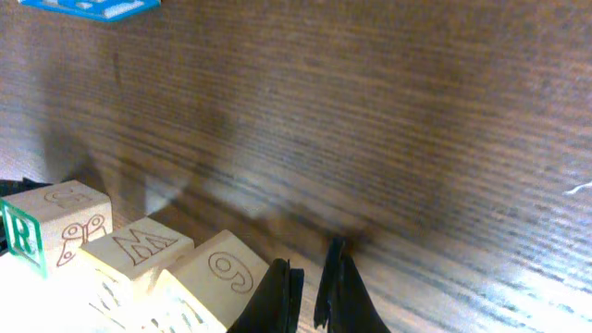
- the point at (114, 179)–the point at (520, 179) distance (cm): 15.6
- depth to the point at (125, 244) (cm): 11.6
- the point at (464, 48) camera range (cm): 7.1
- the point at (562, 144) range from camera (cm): 6.7
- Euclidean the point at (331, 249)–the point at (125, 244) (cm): 8.1
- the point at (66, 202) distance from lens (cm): 13.6
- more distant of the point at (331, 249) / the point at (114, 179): point at (114, 179)
